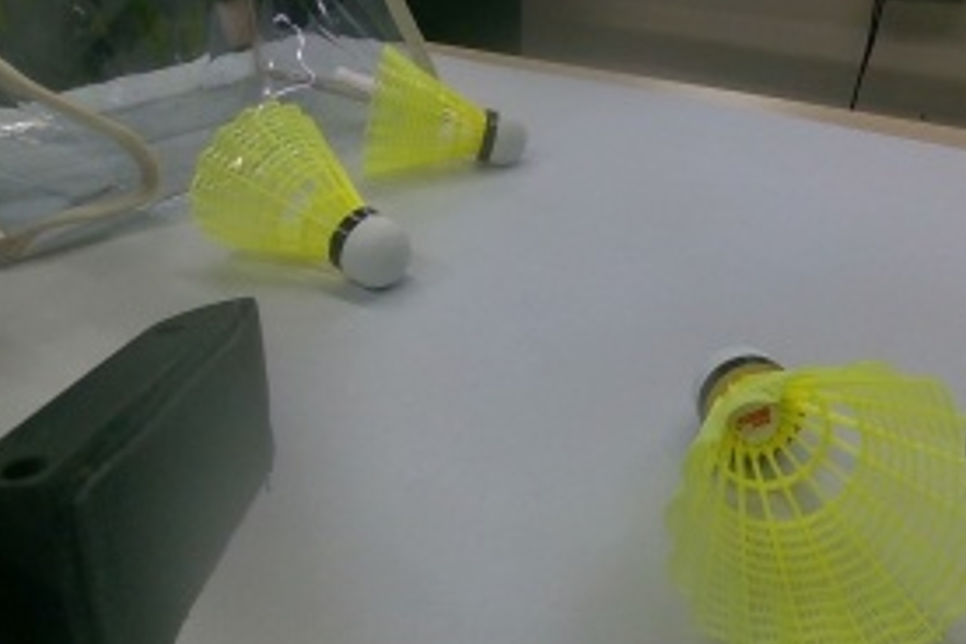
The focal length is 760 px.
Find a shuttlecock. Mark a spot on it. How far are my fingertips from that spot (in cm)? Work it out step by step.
Where the fingertips would meet: pixel (611, 333), depth ≈ 11.2 cm
Shuttlecock: pixel (278, 201), depth ≈ 27.9 cm
Forward = object depth - fingertip depth = 27.9 - 11.2 = 16.7 cm
Right of the fingertips ≈ -10.9 cm
Down from the fingertips ≈ -3.6 cm
Distance = √(forward² + right² + down²) = √(16.7² + (-10.9)² + (-3.6)²) = 20.3 cm
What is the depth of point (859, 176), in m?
0.367
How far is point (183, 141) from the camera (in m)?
0.426
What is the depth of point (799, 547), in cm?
17.1
